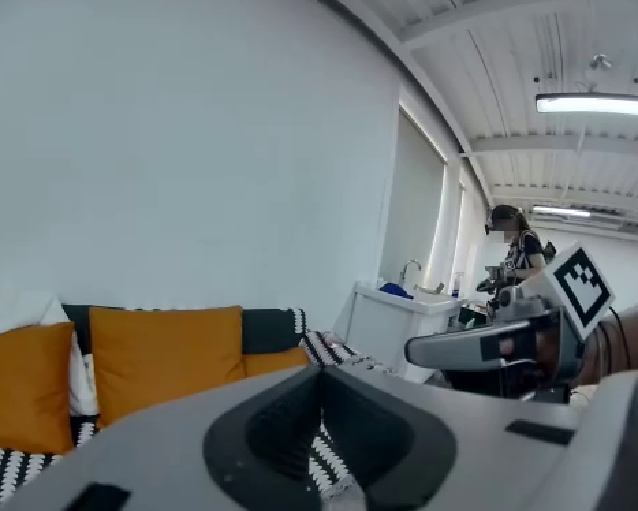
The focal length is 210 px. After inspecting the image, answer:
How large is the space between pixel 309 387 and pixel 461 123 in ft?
10.423

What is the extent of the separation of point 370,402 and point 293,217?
0.971 metres

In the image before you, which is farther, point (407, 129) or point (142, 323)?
point (407, 129)

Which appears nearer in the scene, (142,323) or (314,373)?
(314,373)

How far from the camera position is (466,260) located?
3.235 m

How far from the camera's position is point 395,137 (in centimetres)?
147.6

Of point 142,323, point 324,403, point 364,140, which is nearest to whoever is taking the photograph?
point 324,403

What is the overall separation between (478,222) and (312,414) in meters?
4.878

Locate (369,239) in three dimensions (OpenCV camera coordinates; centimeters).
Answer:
(34.2, -10.8, 137.6)

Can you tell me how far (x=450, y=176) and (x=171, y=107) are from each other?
3131 millimetres

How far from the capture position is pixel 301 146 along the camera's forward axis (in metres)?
0.977

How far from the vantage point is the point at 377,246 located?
56.84 inches

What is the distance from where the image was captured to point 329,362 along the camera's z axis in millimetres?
788

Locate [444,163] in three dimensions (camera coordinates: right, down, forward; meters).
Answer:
(1.765, -1.311, 2.544)

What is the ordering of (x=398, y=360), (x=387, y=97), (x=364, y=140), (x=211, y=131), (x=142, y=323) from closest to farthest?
(x=142, y=323) < (x=211, y=131) < (x=398, y=360) < (x=364, y=140) < (x=387, y=97)

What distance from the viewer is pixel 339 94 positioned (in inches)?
43.07

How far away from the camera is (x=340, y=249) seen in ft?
3.995

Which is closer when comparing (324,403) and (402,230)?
(324,403)

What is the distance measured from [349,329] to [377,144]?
131.2cm

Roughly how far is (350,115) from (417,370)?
5.476 feet

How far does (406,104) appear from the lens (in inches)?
67.45

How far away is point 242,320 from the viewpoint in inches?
32.29

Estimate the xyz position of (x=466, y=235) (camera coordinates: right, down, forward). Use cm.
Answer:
(253.0, -36.2, 312.9)
